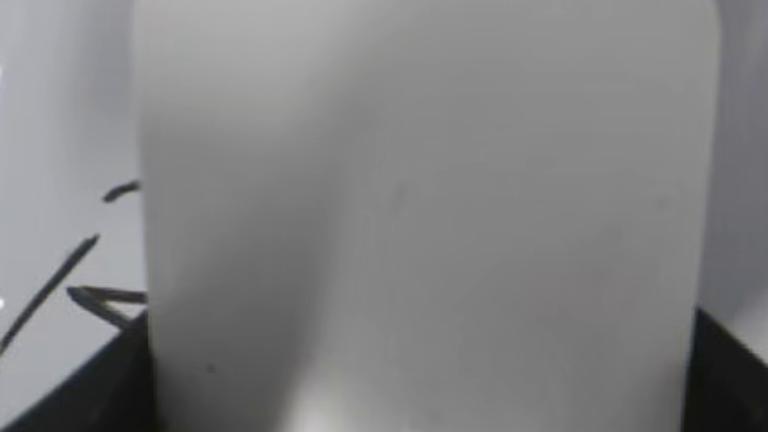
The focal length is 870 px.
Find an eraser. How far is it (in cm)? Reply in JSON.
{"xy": [420, 238], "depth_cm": 9.7}
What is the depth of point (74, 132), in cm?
13.5
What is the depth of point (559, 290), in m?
0.10
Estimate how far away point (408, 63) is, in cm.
9.2
